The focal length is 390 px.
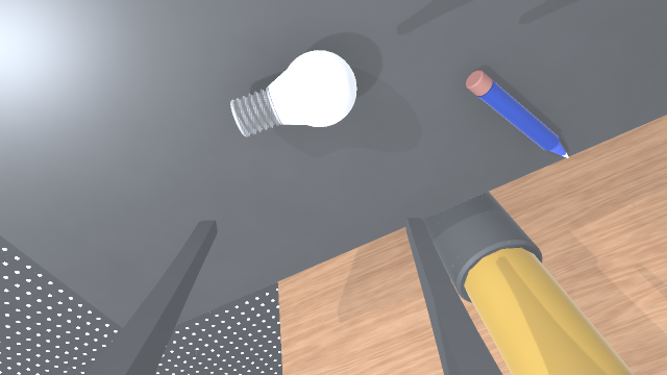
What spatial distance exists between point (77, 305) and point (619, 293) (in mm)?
1360

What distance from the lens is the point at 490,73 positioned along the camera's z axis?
0.936ft

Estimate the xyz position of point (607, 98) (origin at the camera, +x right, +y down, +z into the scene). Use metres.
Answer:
(0.222, -0.072, 0.313)

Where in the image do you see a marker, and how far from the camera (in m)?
(514, 111), 0.289 m

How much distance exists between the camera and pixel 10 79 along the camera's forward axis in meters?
0.237

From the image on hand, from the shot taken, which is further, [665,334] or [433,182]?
[665,334]

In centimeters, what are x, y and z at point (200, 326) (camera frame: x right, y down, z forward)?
(-45.2, 47.3, 131.2)

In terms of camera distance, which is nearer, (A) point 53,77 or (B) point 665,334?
(A) point 53,77

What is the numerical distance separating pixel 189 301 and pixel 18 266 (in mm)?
1017

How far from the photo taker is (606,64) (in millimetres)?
296

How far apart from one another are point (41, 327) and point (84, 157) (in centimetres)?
126.8

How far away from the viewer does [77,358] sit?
1304 millimetres

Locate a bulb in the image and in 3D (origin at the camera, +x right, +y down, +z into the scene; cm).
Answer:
[300, 95], at (-1.9, -5.4, 22.7)

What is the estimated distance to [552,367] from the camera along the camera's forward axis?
27.0 centimetres

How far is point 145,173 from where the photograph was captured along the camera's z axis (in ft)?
0.937

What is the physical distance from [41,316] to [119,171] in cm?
122.4

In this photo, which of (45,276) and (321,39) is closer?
(321,39)

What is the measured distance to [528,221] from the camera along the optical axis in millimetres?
728

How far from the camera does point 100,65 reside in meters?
0.241
